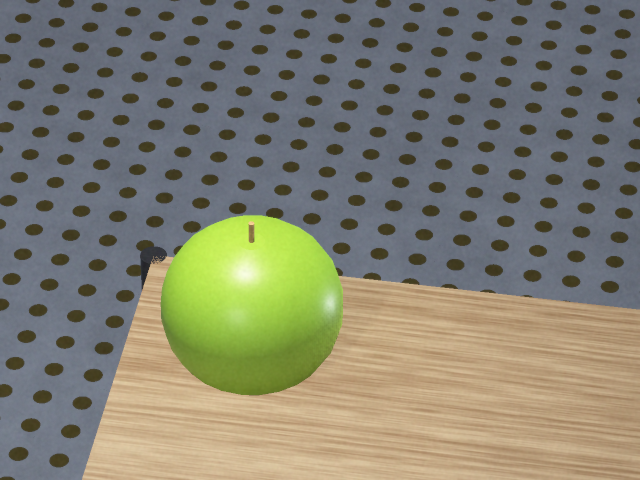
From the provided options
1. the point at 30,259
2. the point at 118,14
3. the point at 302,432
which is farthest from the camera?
the point at 118,14

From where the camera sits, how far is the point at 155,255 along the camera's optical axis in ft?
4.107

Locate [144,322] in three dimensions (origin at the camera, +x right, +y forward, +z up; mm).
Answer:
(-81, 1216, -38)

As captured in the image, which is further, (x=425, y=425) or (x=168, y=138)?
(x=168, y=138)

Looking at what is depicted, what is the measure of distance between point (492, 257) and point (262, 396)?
81.26 inches

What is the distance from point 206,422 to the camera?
1.167 m

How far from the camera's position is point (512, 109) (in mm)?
3455

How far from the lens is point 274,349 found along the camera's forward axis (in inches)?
44.71

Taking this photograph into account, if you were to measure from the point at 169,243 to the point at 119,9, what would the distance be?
1.638 feet

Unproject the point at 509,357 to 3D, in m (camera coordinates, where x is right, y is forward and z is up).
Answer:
(0.086, 1.200, -0.053)

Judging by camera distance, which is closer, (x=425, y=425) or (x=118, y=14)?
(x=425, y=425)

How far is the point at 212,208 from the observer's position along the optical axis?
10.813 ft

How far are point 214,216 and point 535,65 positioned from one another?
1.724 ft

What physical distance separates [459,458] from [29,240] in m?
2.138

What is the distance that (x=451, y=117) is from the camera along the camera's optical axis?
3.440 m

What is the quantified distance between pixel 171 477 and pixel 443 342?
149 mm

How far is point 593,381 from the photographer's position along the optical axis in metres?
1.189

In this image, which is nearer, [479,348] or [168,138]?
[479,348]

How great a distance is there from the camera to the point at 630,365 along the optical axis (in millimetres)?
1197

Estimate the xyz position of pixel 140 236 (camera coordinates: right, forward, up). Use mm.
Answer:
(-221, 3254, 4)

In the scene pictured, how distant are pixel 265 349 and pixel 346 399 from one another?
6.1 cm

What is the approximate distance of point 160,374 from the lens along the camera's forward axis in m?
1.190

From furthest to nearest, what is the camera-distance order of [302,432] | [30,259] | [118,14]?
1. [118,14]
2. [30,259]
3. [302,432]
